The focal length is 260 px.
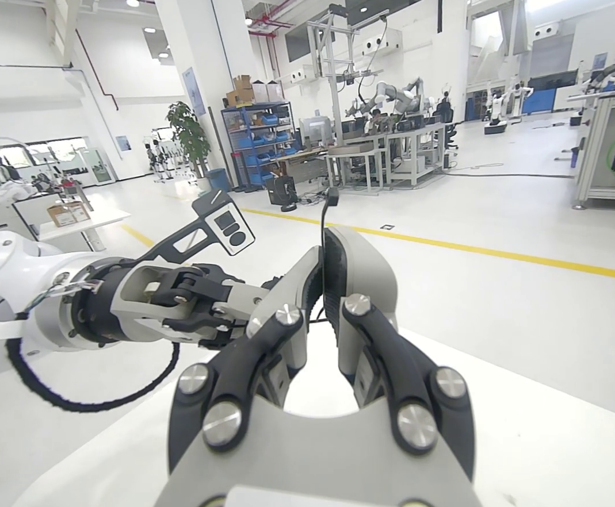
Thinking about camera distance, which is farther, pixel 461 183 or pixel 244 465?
pixel 461 183

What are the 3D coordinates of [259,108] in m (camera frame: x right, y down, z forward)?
(-0.897, -2.783, 4.818)

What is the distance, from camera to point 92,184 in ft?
20.951

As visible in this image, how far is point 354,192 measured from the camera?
4066 mm

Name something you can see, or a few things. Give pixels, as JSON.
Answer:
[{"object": "zip tie", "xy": [332, 198]}]

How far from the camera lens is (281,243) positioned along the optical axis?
2789 millimetres

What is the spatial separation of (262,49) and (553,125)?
6949mm

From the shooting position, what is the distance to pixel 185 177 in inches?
248.69

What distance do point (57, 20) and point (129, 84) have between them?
140.6 cm

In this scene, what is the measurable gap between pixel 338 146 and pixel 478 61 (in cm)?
405.2

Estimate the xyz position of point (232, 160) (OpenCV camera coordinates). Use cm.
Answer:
(-152.7, -193.3, 526.5)

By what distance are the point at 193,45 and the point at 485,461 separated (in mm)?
5937

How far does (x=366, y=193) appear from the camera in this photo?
3863 millimetres

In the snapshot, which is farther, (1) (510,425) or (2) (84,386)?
(2) (84,386)

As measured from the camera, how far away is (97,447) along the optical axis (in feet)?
1.451

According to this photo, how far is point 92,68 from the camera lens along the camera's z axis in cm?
577.1

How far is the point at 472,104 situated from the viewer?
5.650m

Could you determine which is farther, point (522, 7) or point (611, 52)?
point (522, 7)
